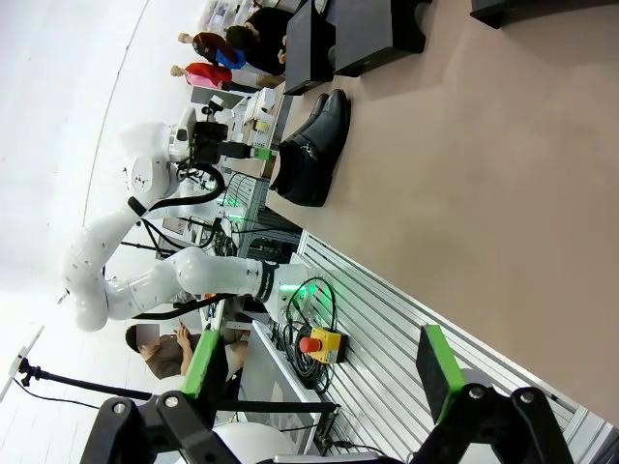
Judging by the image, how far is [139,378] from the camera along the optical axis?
298.1cm

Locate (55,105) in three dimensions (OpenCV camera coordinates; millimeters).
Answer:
(-3679, -1927, 3842)

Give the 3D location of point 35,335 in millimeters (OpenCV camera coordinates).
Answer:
(-2924, 1033, 2800)

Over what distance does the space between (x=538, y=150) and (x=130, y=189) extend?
2.470 feet

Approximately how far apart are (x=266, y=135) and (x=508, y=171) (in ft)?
6.184

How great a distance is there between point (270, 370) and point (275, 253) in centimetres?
148.0

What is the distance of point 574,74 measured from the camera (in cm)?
25.8

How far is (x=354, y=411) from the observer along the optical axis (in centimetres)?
72.9

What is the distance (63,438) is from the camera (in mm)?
1912

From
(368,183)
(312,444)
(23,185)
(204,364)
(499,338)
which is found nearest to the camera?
(204,364)

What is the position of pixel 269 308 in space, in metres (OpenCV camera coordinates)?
(-0.124, 0.214, 1.050)

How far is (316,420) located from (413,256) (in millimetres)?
521

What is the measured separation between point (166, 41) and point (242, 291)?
16.536ft

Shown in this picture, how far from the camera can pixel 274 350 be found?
1.062 m

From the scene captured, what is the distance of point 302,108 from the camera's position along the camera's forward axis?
1.032 metres

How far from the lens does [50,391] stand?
2.201 meters

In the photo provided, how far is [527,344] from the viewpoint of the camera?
11.02 inches

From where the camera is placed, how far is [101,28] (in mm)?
3930

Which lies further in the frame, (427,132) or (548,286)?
(427,132)

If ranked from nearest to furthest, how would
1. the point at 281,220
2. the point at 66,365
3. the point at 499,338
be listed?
the point at 499,338 → the point at 281,220 → the point at 66,365

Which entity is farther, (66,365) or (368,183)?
(66,365)

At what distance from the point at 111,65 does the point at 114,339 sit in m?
3.825

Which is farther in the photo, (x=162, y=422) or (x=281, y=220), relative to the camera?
(x=281, y=220)
